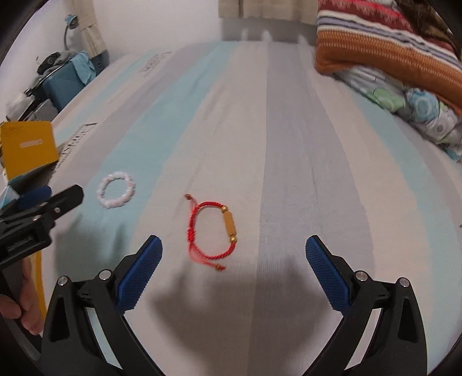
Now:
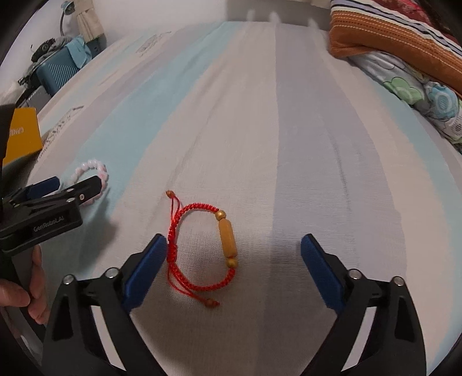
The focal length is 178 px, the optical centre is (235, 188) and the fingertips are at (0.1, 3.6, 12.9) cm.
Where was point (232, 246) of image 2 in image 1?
[233, 228]
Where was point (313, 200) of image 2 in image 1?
[291, 197]
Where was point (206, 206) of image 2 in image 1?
[215, 203]
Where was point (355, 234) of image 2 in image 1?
[323, 222]
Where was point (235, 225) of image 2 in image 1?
[234, 214]
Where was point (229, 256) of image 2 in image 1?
[230, 235]
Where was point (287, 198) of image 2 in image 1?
[271, 196]
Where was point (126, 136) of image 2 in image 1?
[146, 152]
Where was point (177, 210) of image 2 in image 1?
[194, 207]
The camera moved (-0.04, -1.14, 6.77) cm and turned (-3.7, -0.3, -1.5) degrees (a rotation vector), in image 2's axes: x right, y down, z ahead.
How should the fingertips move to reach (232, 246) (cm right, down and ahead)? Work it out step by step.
Match in image 1: (233, 228)
Lens distortion: small
With the camera's turn undone = (233, 228) rotated by (3.7, 0.3, 1.5) degrees = (233, 216)
Disparity in y = 216 − 246 = -30 px
Pixels from centre = 216 − 188 = 28 px
Depth = (focal length × move down − pixels from centre × move ahead) ÷ disparity = (178 × (-1.14) − 28 × 6.77) ÷ (-30) = (-202.92 − 189.56) ÷ (-30) = -392.48 ÷ (-30) = 13.1 cm
Right of the camera = (x − centre x) × depth ÷ focal length = (232 − 235) × 13.1 ÷ 178 = -0.2 cm
Down from the camera = (y − centre y) × depth ÷ focal length = (246 − 188) × 13.1 ÷ 178 = 4.3 cm
Offset = (right, down, depth) − fingertips = (-0.2, 4.3, 13.1) − (0.1, 3.6, 12.9) = (-0.3, 0.7, 0.2) cm
Would the fingertips close on that exact spot? yes
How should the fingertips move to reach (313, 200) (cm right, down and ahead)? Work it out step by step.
Match in image 1: (291, 197)
Lens distortion: too large to triangulate
Depth by eye ≈ 14.8 cm
Right of the camera ≈ 6.9 cm
Down from the camera ≈ 1.1 cm
Offset = (right, down, depth) − fingertips = (6.9, 1.1, 14.8) − (0.1, 3.6, 12.9) = (6.8, -2.5, 1.9) cm
Would the fingertips close on that exact spot? no
